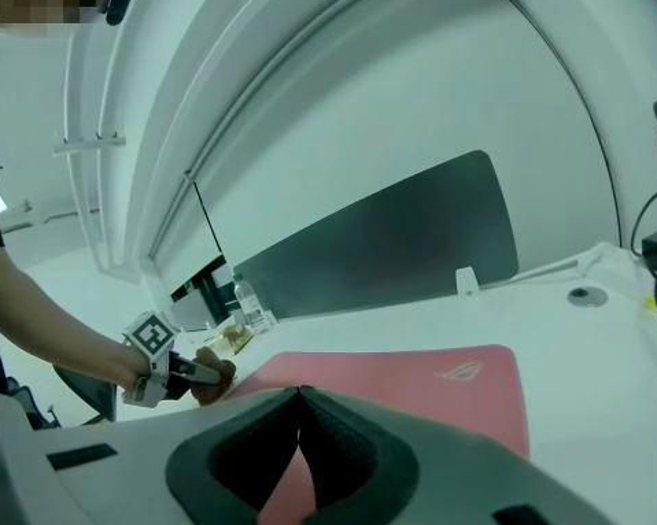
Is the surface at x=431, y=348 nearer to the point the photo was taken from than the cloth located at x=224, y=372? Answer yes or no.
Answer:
yes
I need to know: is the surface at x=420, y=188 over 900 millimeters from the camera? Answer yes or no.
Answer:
no
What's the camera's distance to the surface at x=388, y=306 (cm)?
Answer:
about 47.9 centimeters
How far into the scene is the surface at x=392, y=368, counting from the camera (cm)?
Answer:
about 27.1 centimeters
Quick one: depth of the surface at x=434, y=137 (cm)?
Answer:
about 54.8 centimeters
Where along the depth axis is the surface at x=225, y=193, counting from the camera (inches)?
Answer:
about 41.7 inches
